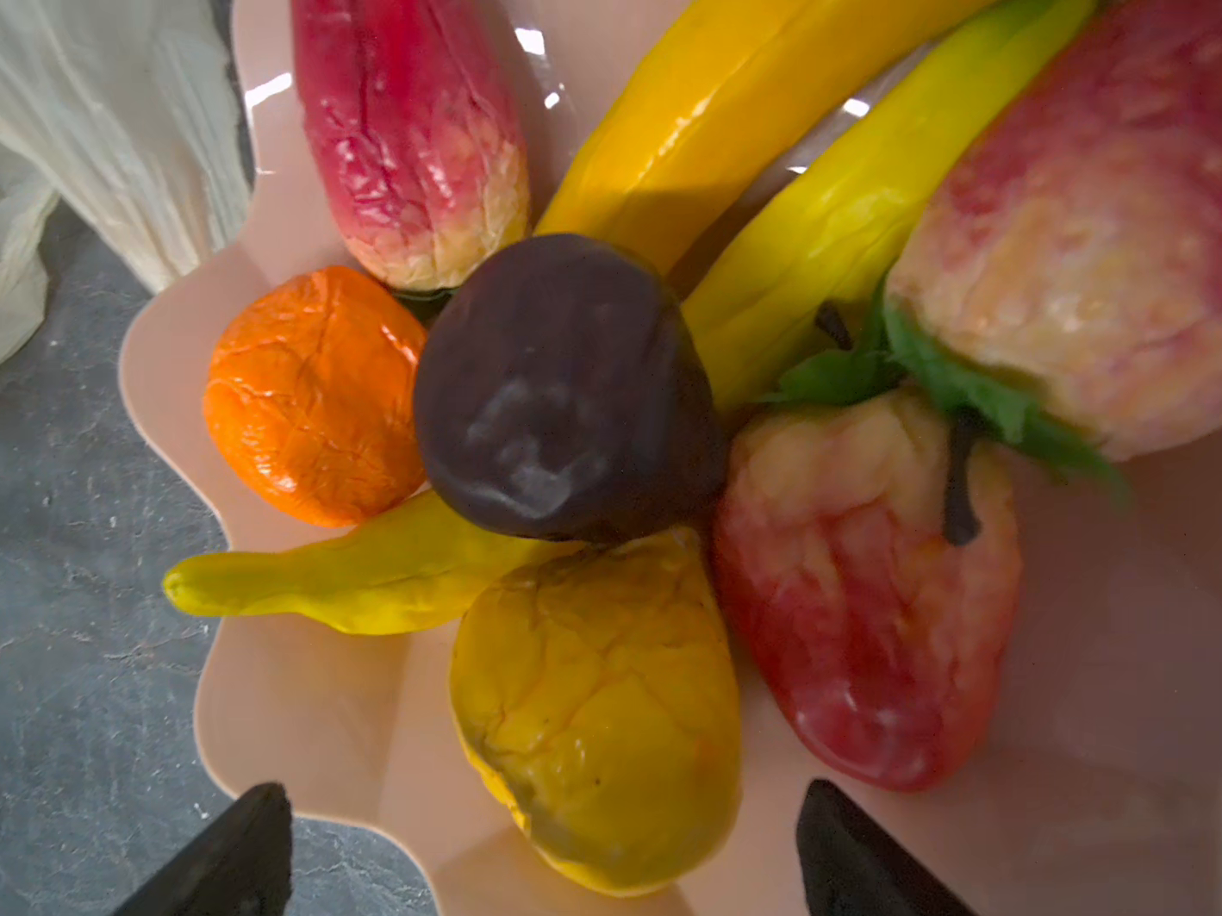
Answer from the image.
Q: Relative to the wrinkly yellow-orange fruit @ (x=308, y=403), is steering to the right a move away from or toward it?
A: away from
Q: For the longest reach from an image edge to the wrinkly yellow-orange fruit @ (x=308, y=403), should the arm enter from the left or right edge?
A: right
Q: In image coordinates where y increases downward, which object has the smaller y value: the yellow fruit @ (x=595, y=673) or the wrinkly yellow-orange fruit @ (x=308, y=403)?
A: the wrinkly yellow-orange fruit
